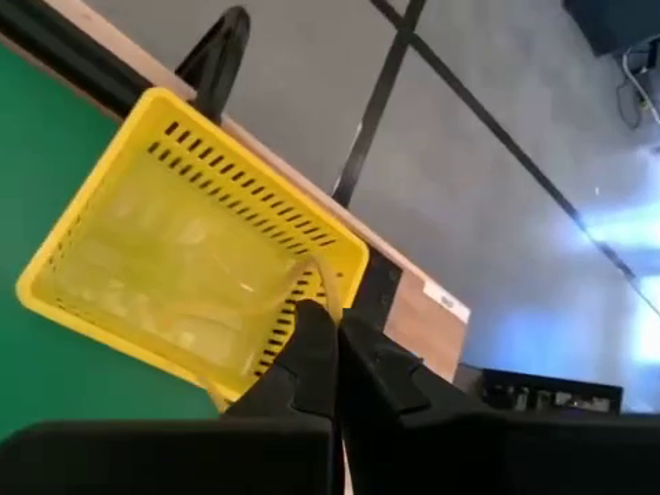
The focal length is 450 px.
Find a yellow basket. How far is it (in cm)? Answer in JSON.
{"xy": [184, 231], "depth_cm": 25.9}
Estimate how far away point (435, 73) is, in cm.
175.6
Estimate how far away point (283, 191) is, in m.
0.239
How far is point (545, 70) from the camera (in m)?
2.268
